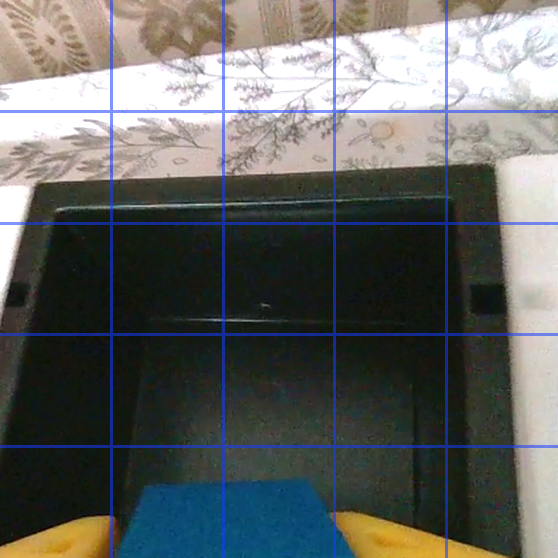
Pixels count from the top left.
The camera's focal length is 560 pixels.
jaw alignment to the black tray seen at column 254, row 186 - 0.9 centimeters to the right and 4.6 centimeters up
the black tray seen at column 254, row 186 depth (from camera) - 14.1 centimeters
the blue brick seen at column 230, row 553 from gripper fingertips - 2.2 centimeters
